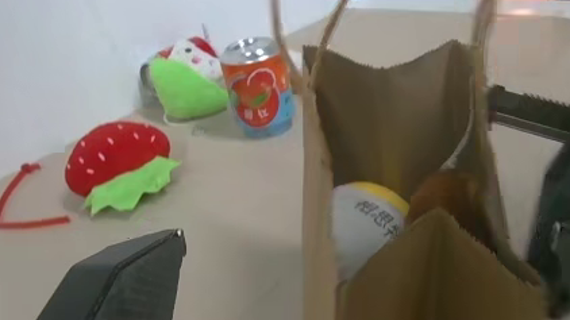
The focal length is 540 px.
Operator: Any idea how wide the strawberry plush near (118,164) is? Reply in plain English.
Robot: The physical width of the strawberry plush near (118,164) comes out to 9.2 centimeters.
